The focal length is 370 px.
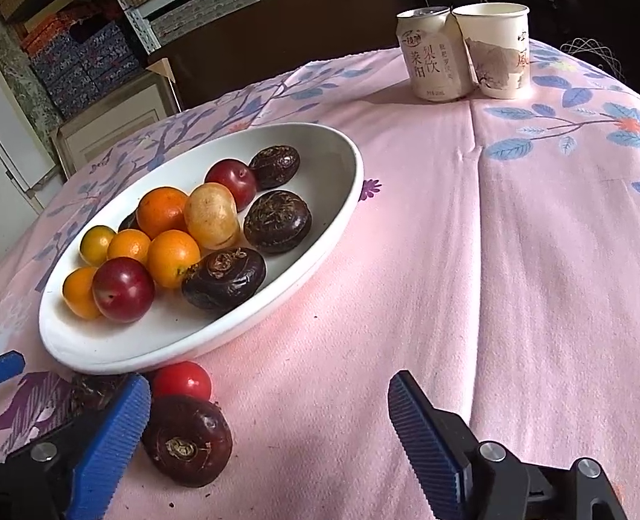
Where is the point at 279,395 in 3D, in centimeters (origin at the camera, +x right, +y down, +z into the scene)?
(-1.7, 6.1, 16.0)

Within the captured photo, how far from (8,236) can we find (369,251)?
149.3 cm

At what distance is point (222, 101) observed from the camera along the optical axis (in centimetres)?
58.1

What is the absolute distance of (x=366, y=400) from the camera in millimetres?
145

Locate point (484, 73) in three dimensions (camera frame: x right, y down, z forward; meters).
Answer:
(0.156, -0.170, 0.288)

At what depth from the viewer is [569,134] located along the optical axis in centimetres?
21.7

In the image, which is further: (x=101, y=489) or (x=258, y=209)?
(x=258, y=209)

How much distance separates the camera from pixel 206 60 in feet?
3.517

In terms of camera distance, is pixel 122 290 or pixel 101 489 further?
pixel 122 290

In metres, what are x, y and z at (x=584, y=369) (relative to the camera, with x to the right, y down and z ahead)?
(0.108, 0.041, 0.116)

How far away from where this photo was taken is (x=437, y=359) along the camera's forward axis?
14.7cm

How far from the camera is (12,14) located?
0.897 meters

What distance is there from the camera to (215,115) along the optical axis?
511mm

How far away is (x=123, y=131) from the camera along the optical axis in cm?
118.4

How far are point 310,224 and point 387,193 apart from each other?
61mm

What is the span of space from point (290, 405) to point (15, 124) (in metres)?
1.655

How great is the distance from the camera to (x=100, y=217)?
304 millimetres

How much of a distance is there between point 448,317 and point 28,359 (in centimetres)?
32.2

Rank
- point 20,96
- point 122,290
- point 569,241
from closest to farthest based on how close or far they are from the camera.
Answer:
point 569,241 → point 122,290 → point 20,96

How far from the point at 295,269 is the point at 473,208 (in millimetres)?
116

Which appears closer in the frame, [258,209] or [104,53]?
[258,209]

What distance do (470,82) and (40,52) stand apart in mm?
1693

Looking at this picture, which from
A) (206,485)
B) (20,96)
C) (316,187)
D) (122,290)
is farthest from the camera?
(20,96)
